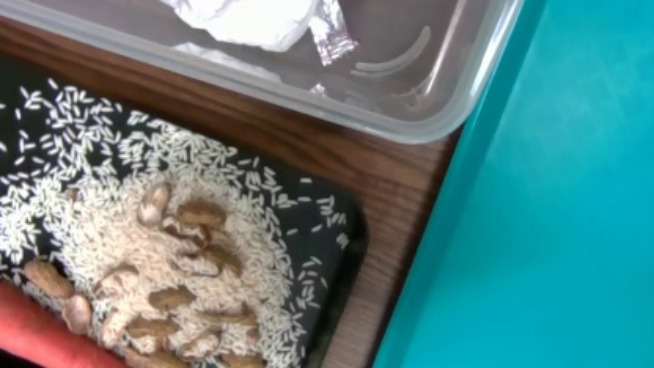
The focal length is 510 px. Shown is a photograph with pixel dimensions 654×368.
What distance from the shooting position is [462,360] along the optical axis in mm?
271

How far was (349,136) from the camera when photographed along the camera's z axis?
0.264 meters

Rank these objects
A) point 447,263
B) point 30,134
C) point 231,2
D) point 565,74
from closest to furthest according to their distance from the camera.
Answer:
point 231,2 → point 565,74 → point 447,263 → point 30,134

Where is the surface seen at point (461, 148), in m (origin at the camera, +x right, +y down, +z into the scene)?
(0.067, -0.017, 0.250)

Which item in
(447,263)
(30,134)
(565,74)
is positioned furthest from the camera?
(30,134)

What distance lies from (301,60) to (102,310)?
17.9cm

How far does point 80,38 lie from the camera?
25.6cm

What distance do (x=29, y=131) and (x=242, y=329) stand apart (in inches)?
6.20

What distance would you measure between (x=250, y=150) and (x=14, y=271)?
159 millimetres

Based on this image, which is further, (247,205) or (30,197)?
(30,197)

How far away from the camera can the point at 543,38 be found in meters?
0.240

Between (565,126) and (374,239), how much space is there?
0.365ft

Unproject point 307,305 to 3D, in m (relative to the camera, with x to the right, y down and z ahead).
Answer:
(-0.010, 0.067, 0.280)

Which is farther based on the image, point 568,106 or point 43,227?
point 43,227

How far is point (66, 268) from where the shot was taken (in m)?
0.298

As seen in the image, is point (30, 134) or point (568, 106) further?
point (30, 134)

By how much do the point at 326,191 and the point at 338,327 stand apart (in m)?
0.078

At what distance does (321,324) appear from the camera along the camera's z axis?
28.1 centimetres

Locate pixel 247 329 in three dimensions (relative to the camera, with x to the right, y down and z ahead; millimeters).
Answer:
(-44, 81, 283)

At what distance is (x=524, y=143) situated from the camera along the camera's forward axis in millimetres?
249

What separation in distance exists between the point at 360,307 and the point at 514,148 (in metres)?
0.117

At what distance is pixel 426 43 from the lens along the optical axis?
9.73 inches

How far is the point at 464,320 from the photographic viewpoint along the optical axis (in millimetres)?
268
